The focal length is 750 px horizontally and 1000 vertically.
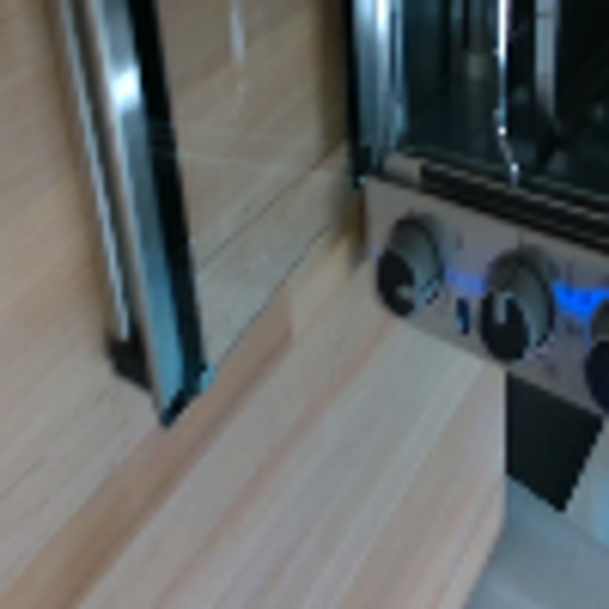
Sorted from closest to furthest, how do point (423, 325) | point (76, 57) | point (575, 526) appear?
point (76, 57) → point (423, 325) → point (575, 526)

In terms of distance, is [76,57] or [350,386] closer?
[76,57]

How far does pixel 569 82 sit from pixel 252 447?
23.9cm

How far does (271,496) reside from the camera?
0.468 m

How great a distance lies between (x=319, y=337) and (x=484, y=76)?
162 mm

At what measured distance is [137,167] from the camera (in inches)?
11.66

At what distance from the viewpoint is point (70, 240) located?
1.054ft

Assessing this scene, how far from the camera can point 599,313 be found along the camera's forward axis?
38.3cm

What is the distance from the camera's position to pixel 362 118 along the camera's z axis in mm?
442

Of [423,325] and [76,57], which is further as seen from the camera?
[423,325]

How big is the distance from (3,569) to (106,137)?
5.74 inches

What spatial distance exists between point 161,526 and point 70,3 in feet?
0.675

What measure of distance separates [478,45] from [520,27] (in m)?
0.076

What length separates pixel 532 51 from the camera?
40.5cm

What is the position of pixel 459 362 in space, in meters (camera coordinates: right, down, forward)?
(0.134, 0.037, 0.651)

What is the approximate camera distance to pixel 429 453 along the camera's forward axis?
24.99 inches

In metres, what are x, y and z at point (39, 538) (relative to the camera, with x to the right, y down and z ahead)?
(-0.117, 0.077, 0.337)

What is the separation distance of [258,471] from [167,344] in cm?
14.8

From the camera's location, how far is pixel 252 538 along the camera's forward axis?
1.513 feet

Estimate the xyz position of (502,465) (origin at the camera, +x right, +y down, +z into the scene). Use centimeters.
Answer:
(20.3, 12.4, 77.7)

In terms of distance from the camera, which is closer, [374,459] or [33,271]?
[33,271]

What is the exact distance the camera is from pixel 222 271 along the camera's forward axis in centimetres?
39.7

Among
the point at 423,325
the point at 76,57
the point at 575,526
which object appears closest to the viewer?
the point at 76,57
